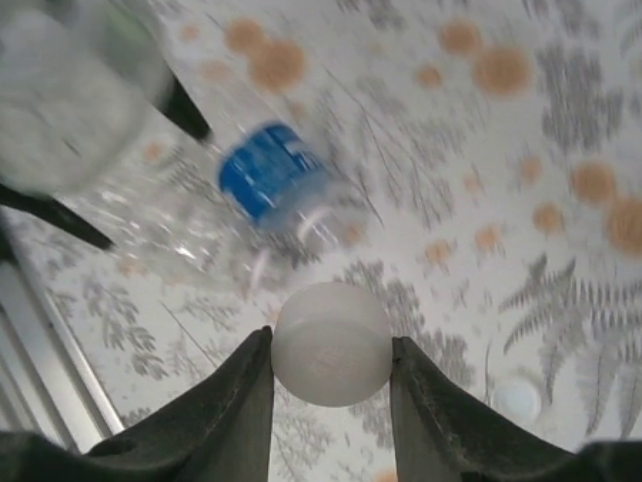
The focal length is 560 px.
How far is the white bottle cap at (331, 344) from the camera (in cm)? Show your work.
Physical size ≈ 3.3 cm
Edges: (331, 283), (331, 407)
Size in the image = 407 − 283 = 124 px
Depth = focal length × physical size / size in the image = 560 × 3.3 / 124 = 14.9 cm
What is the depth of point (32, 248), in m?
0.458
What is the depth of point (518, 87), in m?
0.407
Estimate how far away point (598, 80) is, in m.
0.396
